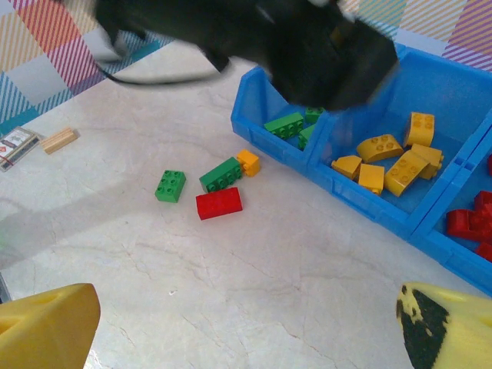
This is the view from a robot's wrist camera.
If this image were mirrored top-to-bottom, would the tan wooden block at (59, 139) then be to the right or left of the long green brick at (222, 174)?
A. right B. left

B. left

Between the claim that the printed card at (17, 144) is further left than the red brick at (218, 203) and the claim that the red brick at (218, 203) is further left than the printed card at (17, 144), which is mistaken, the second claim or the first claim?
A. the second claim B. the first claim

A. the second claim

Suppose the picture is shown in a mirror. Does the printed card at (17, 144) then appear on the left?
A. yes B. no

B. no

